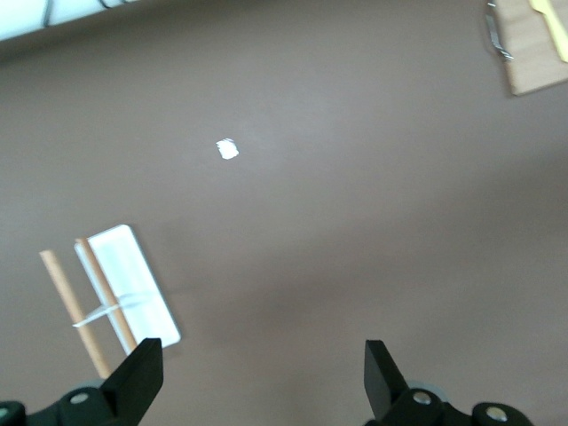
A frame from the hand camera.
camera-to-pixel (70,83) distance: 59 cm
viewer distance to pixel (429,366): 66 cm
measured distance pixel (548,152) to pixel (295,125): 46 cm
